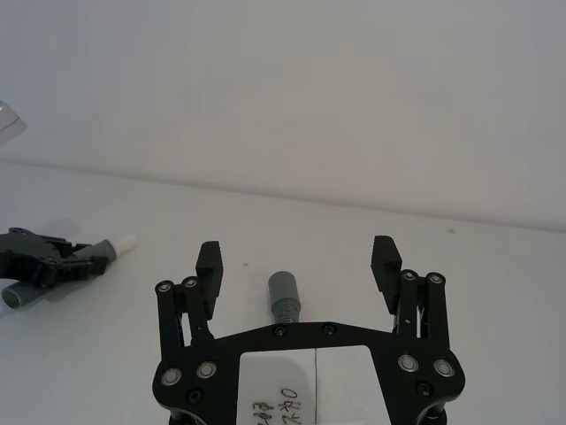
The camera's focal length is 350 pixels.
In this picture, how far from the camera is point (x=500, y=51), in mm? roughly 371 mm
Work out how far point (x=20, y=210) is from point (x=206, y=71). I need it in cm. roughly 29.8 cm
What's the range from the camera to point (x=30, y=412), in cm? roughly 24.5 cm
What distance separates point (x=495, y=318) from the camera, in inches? roughly 13.2 in
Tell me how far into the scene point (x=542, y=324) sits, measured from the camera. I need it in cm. roughly 33.3 cm
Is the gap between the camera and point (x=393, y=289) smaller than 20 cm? yes
